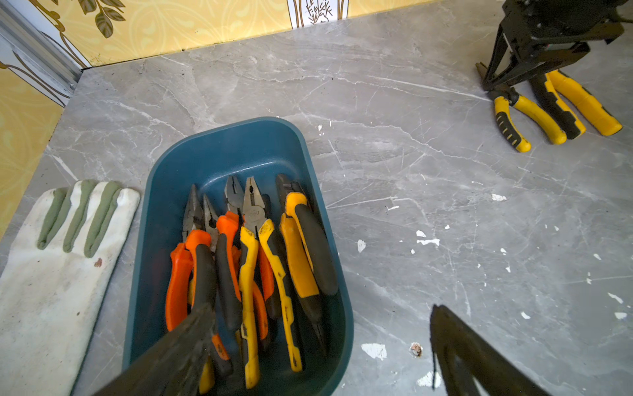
If this photo were mirrored horizontally, would the white work glove @ (56, 275) appear to the left or right of the pliers @ (504, 95)? right
Suppose the pliers @ (504, 95) stays put and the white work glove @ (56, 275) is blown away from it. Would the white work glove @ (56, 275) drift to the right in the photo? no
